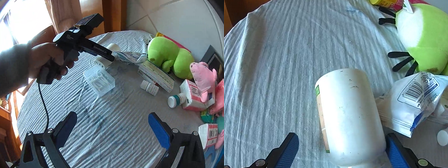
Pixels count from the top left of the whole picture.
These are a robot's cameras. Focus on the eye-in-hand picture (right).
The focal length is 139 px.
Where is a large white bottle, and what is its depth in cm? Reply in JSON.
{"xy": [349, 114], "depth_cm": 9.8}
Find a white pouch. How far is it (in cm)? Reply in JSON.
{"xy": [414, 98], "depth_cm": 11.5}
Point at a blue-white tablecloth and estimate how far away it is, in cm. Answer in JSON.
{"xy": [255, 78], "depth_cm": 14.0}
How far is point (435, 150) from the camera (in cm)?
16.1
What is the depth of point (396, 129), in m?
0.11
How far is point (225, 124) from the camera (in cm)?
11.0
